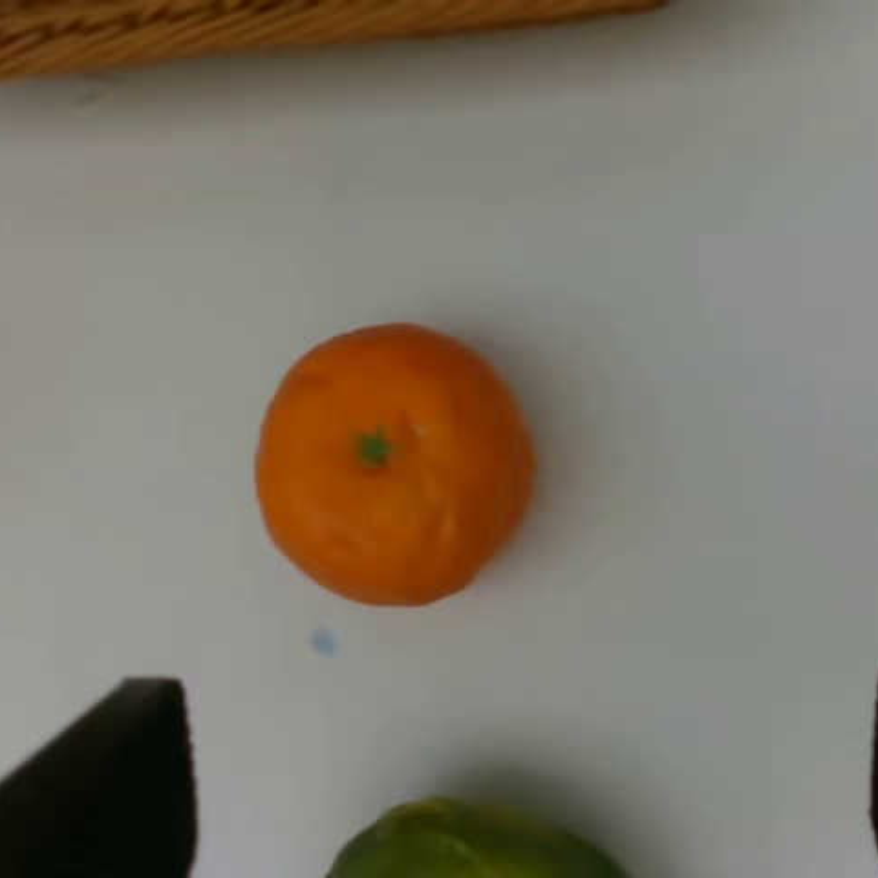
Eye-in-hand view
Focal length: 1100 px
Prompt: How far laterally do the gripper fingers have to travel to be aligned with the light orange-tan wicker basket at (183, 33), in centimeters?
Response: Should be 9.5 centimeters to the left.

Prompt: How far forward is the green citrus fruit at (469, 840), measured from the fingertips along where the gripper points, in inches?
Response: 4.7 inches ahead.

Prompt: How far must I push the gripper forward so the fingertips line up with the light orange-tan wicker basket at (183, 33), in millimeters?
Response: Something like 251 millimeters.

